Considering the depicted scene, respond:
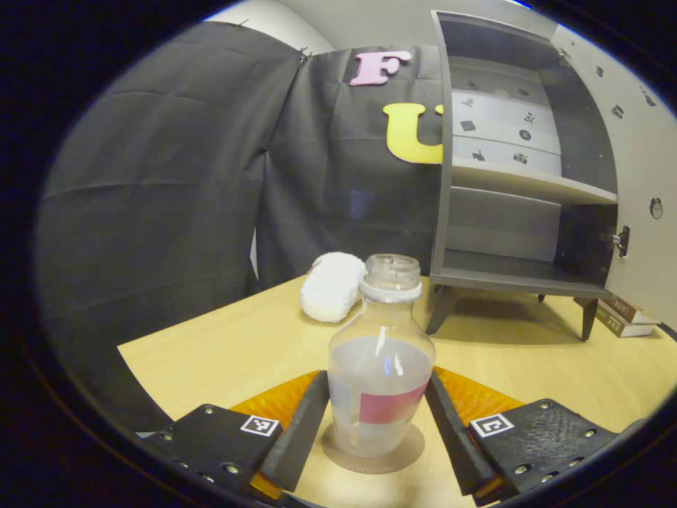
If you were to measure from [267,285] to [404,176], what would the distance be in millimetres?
894

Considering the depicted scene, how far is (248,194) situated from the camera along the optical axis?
0.97 metres

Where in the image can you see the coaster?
(375, 463)

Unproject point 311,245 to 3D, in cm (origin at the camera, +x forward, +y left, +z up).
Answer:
(104.0, 12.2, 4.4)

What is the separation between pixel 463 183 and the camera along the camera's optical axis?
0.46 metres

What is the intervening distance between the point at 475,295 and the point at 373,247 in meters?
0.46

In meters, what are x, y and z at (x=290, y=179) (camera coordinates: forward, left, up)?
(0.988, 0.229, 0.380)

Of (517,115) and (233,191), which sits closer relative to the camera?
(517,115)

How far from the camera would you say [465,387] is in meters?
0.09

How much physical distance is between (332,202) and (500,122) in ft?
2.39

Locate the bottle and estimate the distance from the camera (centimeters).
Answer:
[381,368], 9.5 centimeters

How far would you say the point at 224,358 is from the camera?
1.019 feet

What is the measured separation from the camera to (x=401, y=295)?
0.337 ft

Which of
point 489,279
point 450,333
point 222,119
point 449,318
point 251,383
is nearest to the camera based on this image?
point 251,383

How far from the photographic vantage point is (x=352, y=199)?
0.91 m

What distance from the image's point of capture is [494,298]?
0.54 meters

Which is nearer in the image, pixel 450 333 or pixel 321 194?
pixel 450 333

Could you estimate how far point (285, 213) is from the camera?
1.03m

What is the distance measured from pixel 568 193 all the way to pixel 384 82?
0.96 metres
